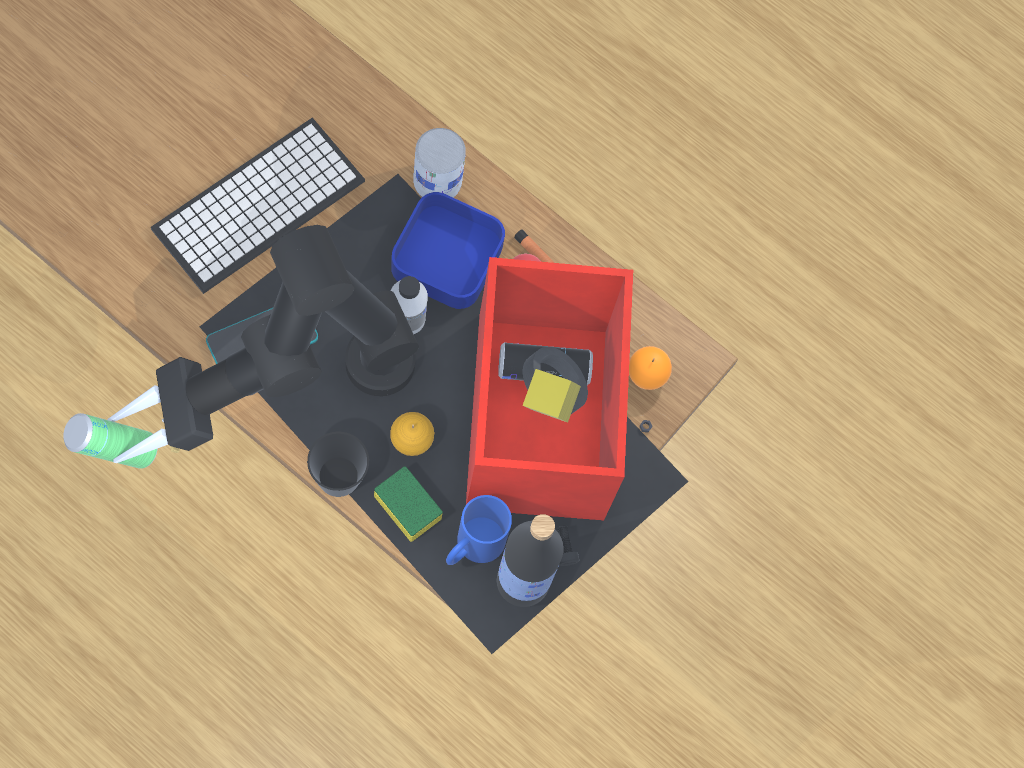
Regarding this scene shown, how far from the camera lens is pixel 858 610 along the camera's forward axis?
144.49 inches

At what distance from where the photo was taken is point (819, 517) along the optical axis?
372.6 cm

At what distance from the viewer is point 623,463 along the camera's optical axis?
2549 millimetres

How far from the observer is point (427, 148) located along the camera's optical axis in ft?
9.19

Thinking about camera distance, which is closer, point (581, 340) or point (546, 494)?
point (546, 494)

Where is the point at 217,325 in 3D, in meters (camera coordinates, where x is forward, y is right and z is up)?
(2.801, -0.432, 0.086)

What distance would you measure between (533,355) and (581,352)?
103mm

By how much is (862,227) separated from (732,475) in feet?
2.02

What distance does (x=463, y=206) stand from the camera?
2.85 metres

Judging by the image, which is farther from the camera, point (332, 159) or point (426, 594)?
point (426, 594)

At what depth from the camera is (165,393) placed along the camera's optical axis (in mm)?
2538

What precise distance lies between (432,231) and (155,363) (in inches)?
41.05

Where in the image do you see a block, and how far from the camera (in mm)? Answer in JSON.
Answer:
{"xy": [551, 395], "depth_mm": 2610}

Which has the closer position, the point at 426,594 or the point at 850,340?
the point at 426,594

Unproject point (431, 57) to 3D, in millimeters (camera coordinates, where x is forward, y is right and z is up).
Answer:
(3992, -168, 683)

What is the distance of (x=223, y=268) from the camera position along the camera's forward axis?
2817 mm

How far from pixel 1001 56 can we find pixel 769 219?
659 millimetres

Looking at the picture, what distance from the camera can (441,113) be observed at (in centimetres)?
395.1
